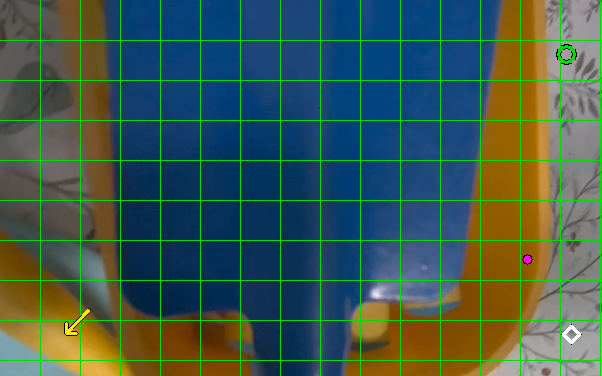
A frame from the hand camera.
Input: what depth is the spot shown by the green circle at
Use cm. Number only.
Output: 26.1
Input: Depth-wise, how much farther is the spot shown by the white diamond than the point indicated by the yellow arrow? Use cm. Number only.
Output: 12.2
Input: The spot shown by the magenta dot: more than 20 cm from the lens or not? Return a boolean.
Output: False
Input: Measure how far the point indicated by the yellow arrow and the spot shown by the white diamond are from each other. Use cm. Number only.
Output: 28.9
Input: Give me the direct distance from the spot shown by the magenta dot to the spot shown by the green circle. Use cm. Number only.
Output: 15.3
